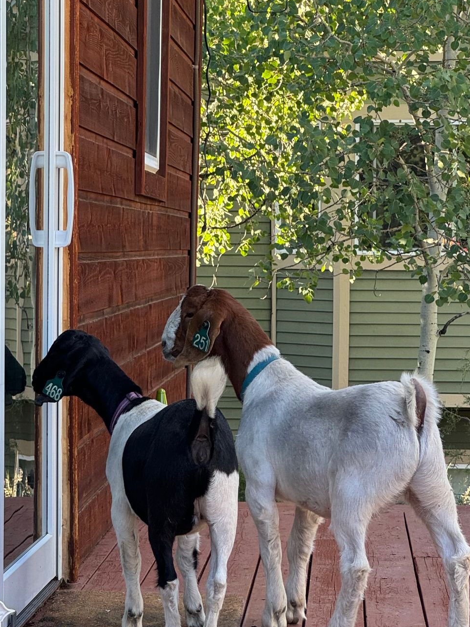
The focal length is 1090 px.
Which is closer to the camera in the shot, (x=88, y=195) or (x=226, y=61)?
(x=88, y=195)

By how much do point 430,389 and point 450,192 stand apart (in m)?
5.48

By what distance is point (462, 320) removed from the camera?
448 inches

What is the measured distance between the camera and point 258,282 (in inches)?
432

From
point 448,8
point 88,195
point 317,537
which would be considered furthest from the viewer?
point 448,8

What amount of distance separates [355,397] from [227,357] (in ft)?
1.67

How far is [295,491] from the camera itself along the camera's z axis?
137 inches

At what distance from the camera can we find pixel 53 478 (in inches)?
154

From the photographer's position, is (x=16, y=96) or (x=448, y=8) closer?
(x=16, y=96)

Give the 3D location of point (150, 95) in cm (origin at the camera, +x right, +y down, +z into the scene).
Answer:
(-47, -122, 615)

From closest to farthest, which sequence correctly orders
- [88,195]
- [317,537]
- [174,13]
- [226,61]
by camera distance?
[88,195], [317,537], [174,13], [226,61]

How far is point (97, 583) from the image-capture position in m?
4.13

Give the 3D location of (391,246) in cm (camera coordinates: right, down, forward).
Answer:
(131, -56, 919)

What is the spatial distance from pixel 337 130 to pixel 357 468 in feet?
22.8

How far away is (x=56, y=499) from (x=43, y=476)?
0.17 metres

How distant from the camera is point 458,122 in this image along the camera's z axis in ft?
30.6

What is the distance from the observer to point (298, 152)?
8995mm

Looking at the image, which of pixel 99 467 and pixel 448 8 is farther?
pixel 448 8

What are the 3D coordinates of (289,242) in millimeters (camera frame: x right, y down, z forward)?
(481, -626, 9684)

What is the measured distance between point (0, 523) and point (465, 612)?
144 cm

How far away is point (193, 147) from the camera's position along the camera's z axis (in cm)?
795

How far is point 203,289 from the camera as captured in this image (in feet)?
12.0

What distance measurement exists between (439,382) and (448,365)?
0.64 ft
